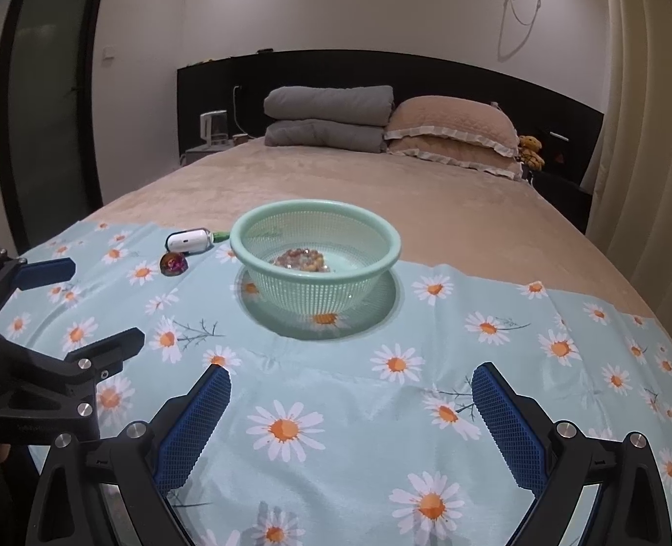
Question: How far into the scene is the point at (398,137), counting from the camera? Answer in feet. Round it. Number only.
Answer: 4

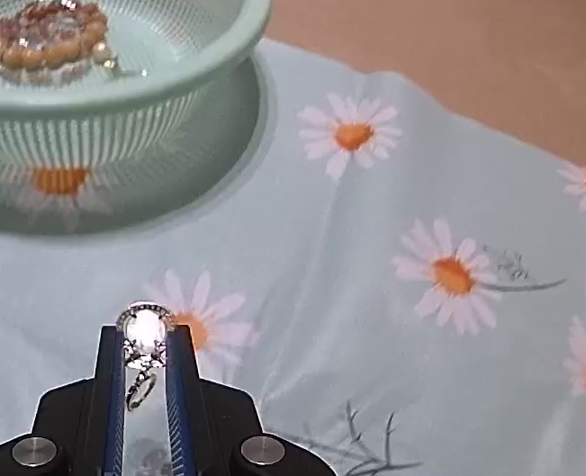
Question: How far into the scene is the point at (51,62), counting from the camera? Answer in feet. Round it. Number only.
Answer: 1

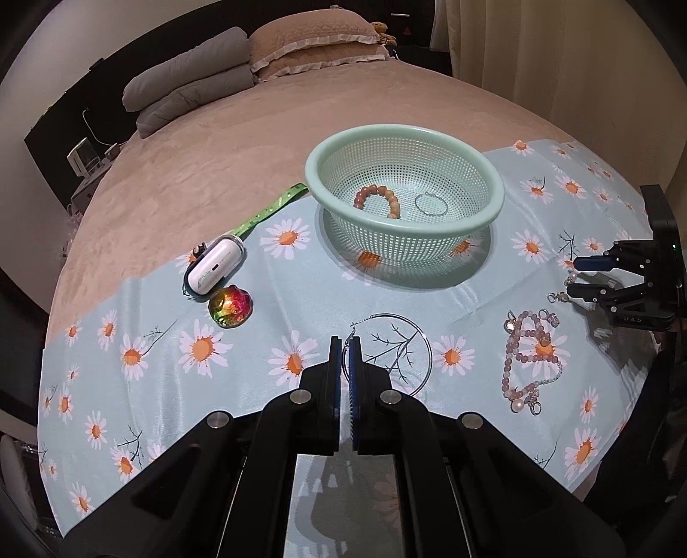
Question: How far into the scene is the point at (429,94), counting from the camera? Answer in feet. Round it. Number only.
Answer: 2

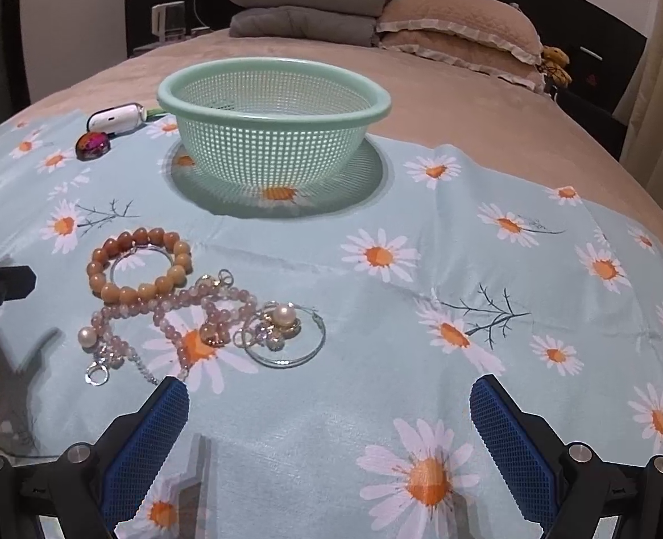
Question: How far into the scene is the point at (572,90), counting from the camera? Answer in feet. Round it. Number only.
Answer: 4

